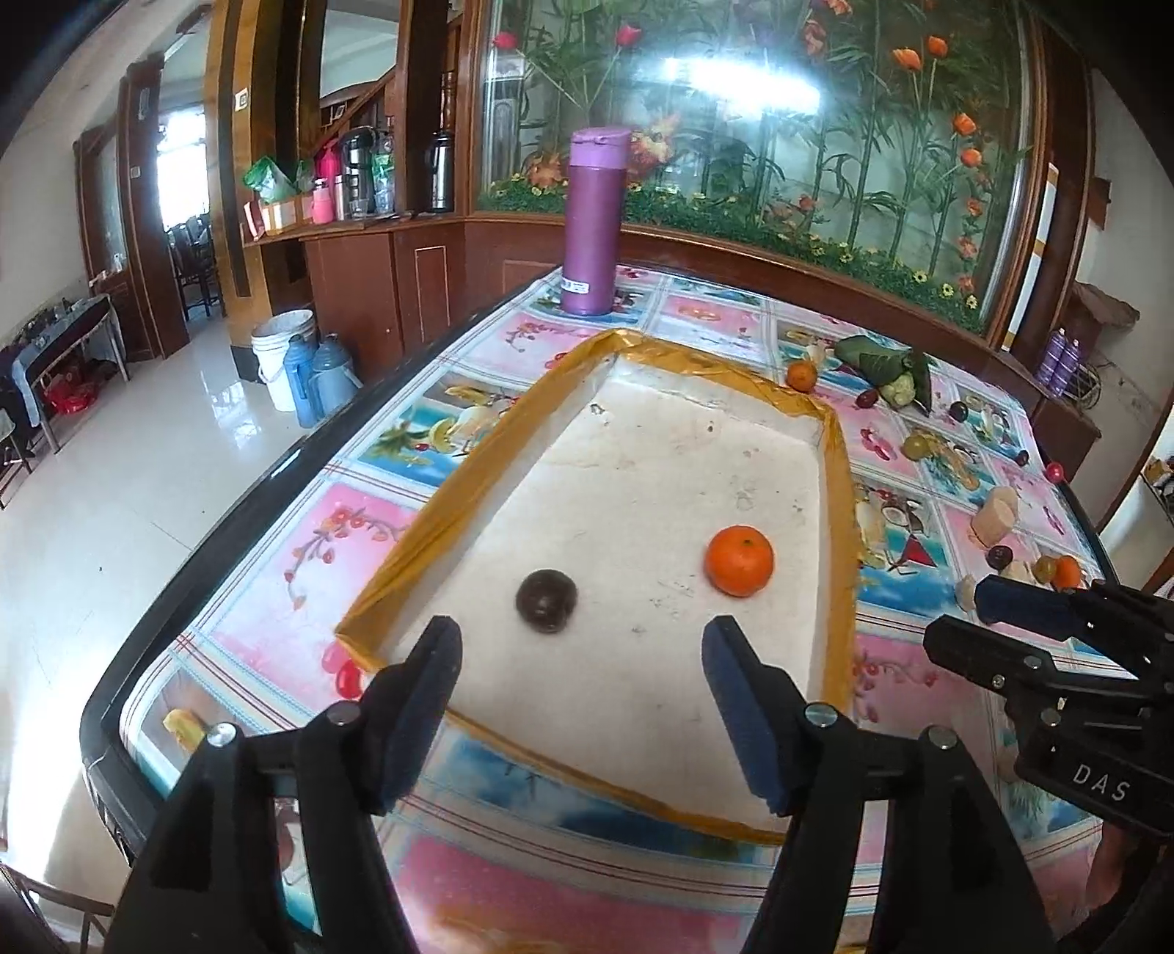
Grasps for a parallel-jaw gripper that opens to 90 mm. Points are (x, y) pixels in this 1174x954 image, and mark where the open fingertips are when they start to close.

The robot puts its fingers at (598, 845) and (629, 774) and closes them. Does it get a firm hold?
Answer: Yes

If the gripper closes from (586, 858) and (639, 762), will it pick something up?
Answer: Yes

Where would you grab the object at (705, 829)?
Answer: [[594, 842], [624, 773]]

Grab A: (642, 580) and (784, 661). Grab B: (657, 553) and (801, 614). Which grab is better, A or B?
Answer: B

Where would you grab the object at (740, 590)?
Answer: [[685, 549], [781, 600]]

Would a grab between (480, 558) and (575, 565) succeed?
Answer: No

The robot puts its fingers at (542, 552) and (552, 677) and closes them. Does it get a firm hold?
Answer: Yes

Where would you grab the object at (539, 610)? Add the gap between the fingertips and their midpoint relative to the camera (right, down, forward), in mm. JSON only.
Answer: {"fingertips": [[495, 607], [599, 611]], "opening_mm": 47, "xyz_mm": [-15, 46, 198]}

